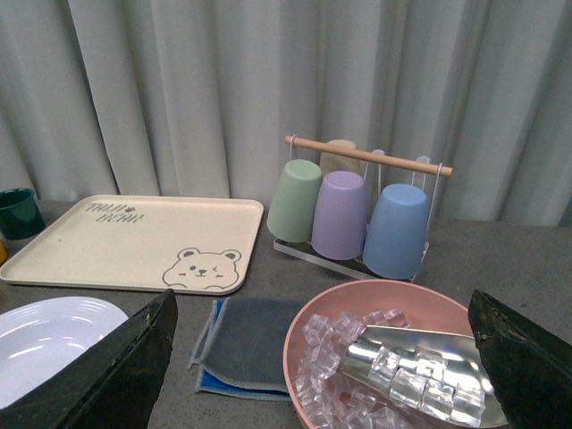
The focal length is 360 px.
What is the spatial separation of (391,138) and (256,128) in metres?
0.259

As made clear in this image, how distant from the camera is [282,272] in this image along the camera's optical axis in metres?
0.554

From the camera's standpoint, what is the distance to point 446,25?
537mm

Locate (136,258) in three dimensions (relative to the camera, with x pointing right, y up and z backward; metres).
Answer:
(-0.246, -0.065, -0.581)

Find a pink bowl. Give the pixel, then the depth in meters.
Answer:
(308, 335), 0.351 meters

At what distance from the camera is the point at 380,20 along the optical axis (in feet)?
1.754

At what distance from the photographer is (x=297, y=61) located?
57.4cm

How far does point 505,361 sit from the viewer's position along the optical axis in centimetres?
8.4

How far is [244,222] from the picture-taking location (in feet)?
2.209

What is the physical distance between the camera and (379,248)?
1.483 feet

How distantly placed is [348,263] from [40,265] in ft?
1.602

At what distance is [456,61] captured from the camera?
1.824 feet

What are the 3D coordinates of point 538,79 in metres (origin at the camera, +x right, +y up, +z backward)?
(0.399, 0.220, -0.559)

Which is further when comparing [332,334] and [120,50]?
[120,50]

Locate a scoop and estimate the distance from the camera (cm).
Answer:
[419,361], 30.9 cm

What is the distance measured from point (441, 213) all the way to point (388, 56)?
1.090 feet

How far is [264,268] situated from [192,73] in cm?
33.9

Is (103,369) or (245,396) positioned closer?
(103,369)

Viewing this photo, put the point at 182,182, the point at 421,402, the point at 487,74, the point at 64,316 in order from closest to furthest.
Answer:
the point at 421,402, the point at 64,316, the point at 487,74, the point at 182,182
